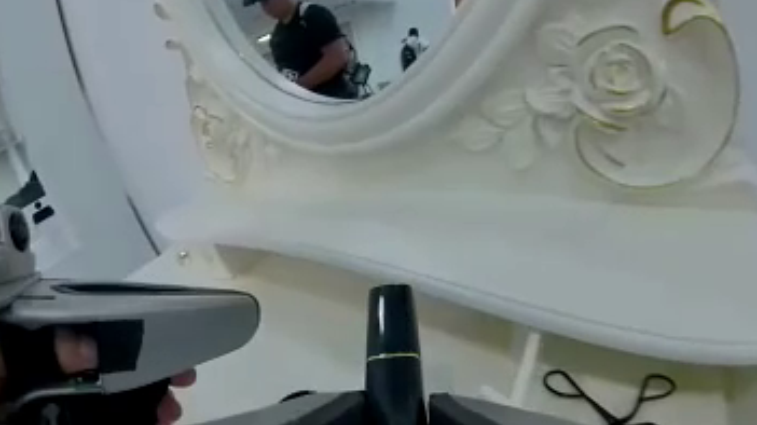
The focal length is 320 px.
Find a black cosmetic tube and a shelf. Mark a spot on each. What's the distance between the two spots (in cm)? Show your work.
Black cosmetic tube: pixel (393, 367), depth ≈ 11.5 cm
Shelf: pixel (576, 259), depth ≈ 18.3 cm
Offset in the image plane ≈ 11.6 cm
Depth offset = 18.3 − 11.5 = 6.8 cm
Straight-line distance = √(offset in the image plane² + depth offset²) = √(11.6² + 6.8²) = 13.4 cm
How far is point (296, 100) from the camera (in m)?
0.356
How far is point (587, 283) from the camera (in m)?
0.164
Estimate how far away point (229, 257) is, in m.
0.418
